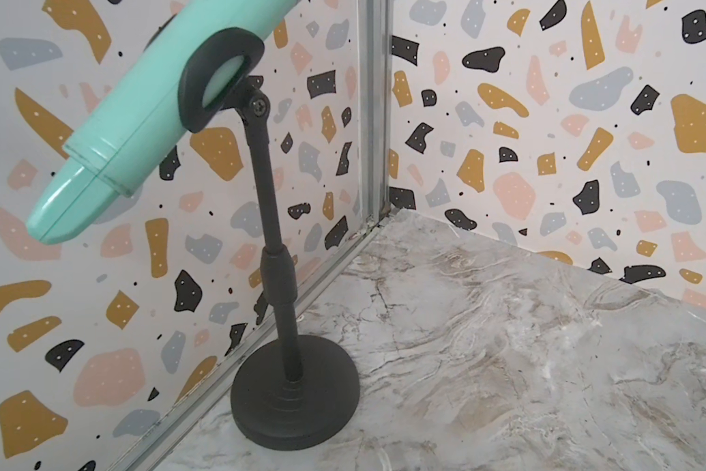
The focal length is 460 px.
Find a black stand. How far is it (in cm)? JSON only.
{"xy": [298, 379], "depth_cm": 41.0}
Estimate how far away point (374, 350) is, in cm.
46.5
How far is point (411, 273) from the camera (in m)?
0.55
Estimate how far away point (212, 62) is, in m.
0.21
